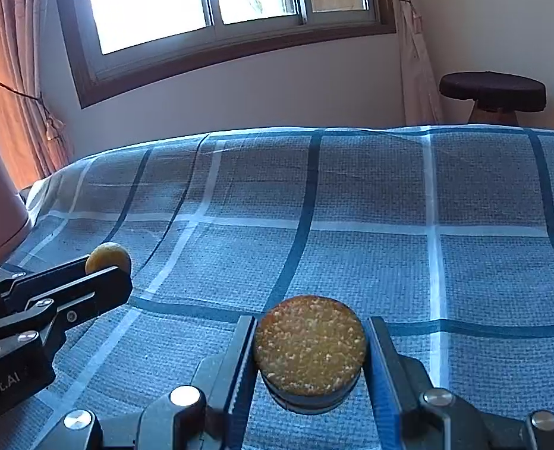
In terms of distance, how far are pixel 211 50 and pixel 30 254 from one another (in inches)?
46.62

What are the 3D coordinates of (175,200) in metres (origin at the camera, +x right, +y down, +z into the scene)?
(-0.105, -0.025, 0.366)

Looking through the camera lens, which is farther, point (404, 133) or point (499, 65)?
point (499, 65)

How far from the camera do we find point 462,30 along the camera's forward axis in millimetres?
1872

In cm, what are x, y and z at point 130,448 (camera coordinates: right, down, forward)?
(-3.4, 4.9, 6.5)

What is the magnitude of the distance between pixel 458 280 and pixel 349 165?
5.74 inches

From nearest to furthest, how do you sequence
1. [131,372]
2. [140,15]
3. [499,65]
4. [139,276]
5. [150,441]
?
[150,441], [131,372], [139,276], [140,15], [499,65]

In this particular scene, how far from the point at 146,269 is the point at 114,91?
1049 millimetres

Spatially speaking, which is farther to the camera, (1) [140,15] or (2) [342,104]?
(2) [342,104]

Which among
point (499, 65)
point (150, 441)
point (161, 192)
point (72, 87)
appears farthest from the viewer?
point (499, 65)

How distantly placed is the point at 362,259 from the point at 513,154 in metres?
0.165

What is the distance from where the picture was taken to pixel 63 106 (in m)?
0.999

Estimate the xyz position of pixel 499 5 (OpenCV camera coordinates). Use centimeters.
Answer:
(131.0, -135.2, 160.8)

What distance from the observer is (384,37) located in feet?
6.356

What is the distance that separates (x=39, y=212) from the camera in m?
0.468

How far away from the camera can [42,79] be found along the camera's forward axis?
0.907m

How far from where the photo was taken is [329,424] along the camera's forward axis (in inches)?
6.06

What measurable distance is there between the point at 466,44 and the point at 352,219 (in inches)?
89.79

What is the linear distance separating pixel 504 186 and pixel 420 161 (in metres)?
0.077

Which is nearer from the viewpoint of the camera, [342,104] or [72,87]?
[72,87]

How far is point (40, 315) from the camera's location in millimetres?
116

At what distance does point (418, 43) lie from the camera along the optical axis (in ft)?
6.417

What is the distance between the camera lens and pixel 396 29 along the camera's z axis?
1.967m
